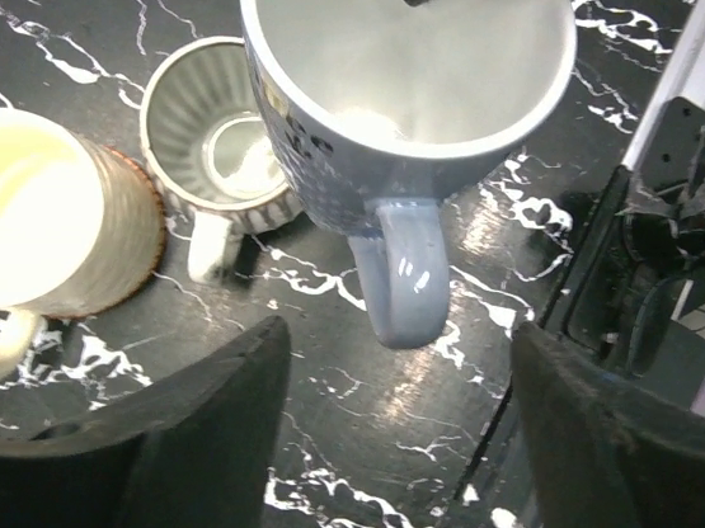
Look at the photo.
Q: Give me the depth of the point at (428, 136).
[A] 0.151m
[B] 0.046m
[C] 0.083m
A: A
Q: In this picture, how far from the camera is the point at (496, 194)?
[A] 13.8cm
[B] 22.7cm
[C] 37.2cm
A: C
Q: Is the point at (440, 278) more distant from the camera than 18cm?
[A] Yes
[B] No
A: B
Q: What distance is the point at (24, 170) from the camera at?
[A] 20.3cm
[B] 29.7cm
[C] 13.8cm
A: B
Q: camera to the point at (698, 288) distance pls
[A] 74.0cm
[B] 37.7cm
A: B
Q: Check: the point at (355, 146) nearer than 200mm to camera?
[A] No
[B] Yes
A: B
